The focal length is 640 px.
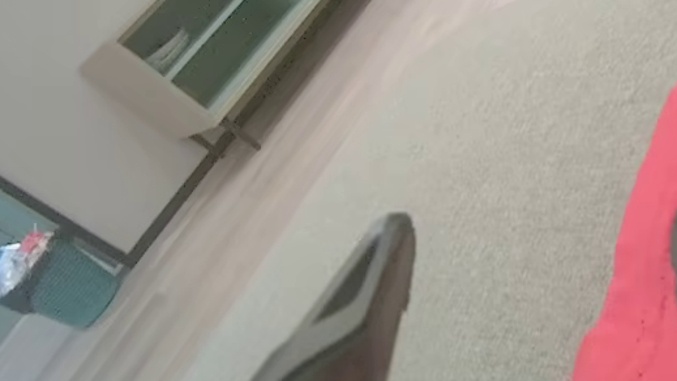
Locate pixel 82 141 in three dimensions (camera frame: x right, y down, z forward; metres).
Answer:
(-0.751, -0.152, 2.269)

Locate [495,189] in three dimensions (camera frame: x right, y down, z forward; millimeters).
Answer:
(67, 0, 278)

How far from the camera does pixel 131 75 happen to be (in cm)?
208.8

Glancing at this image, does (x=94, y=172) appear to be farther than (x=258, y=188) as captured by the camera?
Yes

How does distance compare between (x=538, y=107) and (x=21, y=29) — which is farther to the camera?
(x=21, y=29)

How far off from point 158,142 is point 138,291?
0.515m

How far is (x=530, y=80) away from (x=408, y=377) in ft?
0.542

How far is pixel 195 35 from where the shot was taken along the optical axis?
84.46 inches

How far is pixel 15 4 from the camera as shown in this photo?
220.6cm

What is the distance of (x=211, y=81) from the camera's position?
216.6 centimetres

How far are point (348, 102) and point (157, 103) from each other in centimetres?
66.1

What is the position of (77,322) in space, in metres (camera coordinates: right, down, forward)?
(-0.714, 0.378, 2.120)

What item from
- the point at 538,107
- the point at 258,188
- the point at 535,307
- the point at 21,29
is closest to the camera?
the point at 535,307

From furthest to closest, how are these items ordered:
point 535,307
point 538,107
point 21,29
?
point 21,29 > point 538,107 > point 535,307

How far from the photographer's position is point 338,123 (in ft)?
5.821

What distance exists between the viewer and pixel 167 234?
2.274 m

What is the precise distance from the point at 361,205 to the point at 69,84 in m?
2.062

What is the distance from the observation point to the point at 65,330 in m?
2.404

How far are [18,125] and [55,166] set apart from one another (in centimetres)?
14.8

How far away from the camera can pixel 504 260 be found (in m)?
0.241

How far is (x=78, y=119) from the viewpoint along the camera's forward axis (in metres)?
2.269

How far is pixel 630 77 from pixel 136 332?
1807mm
